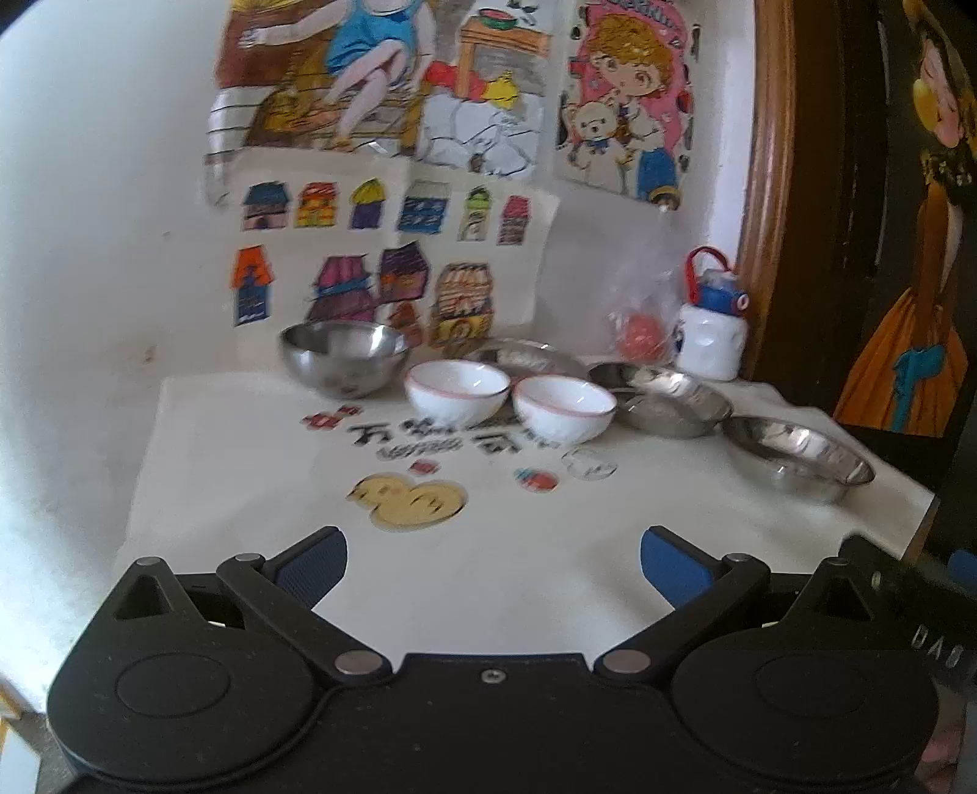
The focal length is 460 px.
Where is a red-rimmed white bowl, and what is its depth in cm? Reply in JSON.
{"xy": [551, 417], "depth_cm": 36.5}
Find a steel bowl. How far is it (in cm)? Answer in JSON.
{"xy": [781, 444], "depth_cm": 43.0}
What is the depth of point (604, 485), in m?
0.345
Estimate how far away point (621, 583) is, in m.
0.247
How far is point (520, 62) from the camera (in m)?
0.428
